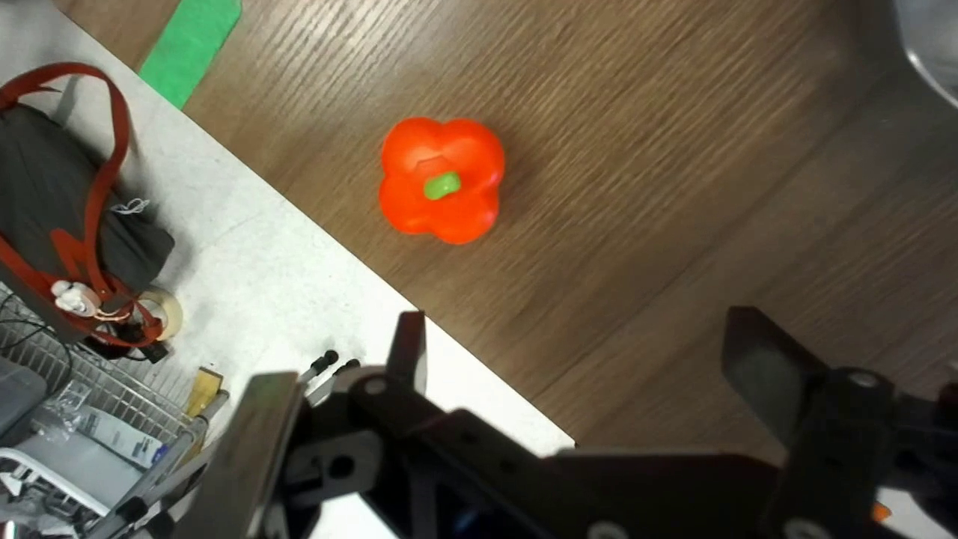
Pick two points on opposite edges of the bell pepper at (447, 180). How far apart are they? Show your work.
True span ≈ 4.6 cm
Opposite edges: (383, 177), (500, 184)
Span in the image = sqrt((500 - 383)^2 + (184 - 177)^2) = 117 px
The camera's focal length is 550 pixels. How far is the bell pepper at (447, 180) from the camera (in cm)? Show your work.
Depth = focal length * true span / span in the image = 550 * 4.6 / 117 = 21.6 cm
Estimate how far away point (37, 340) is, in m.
1.091
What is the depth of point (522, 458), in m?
0.086
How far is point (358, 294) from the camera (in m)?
1.109
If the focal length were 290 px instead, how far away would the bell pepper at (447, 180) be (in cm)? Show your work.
Depth = focal length * true span / span in the image = 290 * 4.6 / 117 = 11.4 cm
